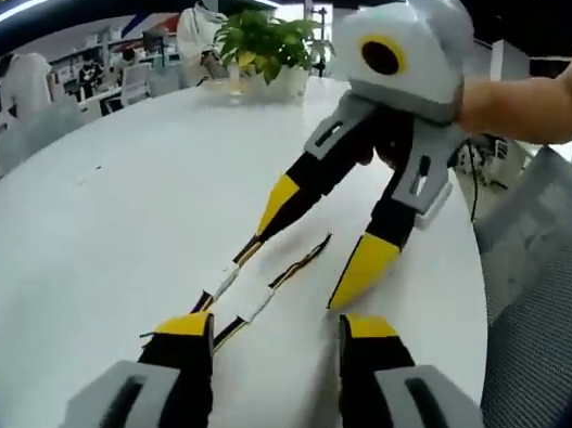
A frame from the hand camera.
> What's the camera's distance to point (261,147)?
14.6 inches.
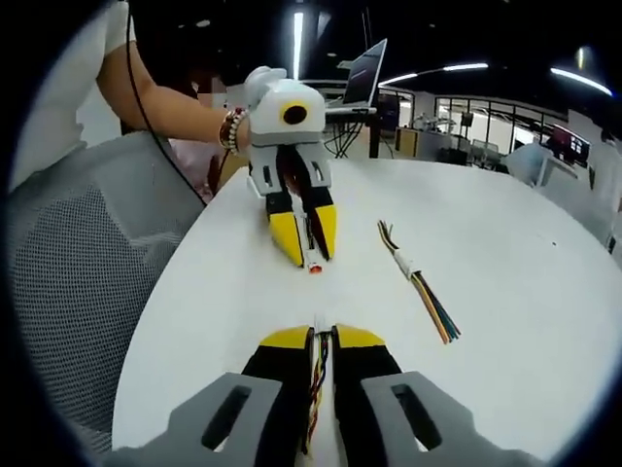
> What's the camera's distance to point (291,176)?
9.4 inches.
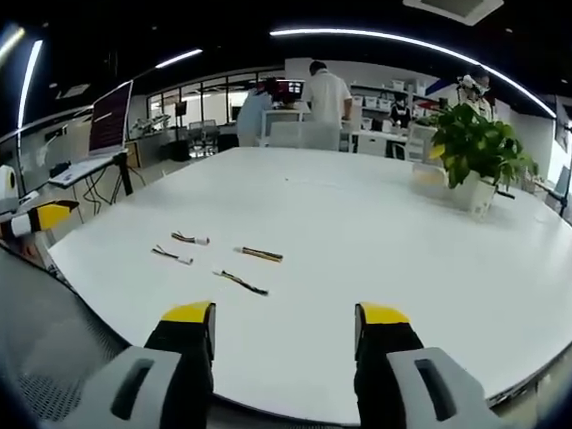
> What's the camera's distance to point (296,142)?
49.7 inches.
